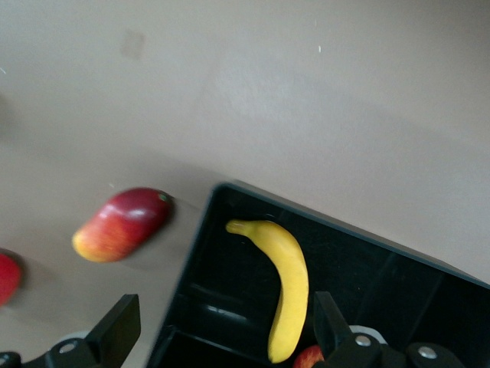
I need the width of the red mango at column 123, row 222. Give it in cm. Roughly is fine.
6 centimetres
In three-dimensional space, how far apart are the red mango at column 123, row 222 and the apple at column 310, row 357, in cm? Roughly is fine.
The distance is about 28 centimetres.
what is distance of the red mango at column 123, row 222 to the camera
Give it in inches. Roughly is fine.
The depth is 13 inches.
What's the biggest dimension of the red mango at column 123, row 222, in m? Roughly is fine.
Around 0.11 metres, longest side.
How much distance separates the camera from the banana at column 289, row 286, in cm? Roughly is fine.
Approximately 35 centimetres.
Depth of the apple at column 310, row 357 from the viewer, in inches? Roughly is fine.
That's 14 inches.
